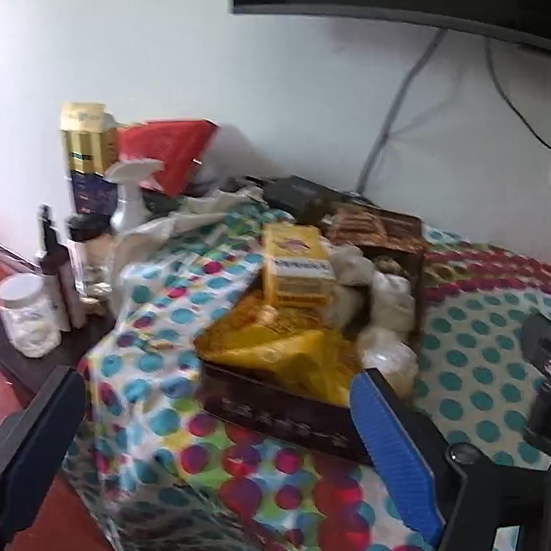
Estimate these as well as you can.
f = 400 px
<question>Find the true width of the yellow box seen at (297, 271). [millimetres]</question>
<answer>56 millimetres</answer>
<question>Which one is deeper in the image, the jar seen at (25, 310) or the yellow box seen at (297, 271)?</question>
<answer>The jar</answer>
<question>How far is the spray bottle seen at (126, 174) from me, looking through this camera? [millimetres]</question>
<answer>583 millimetres</answer>
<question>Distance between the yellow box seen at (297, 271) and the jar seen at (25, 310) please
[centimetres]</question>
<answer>38.8 centimetres</answer>
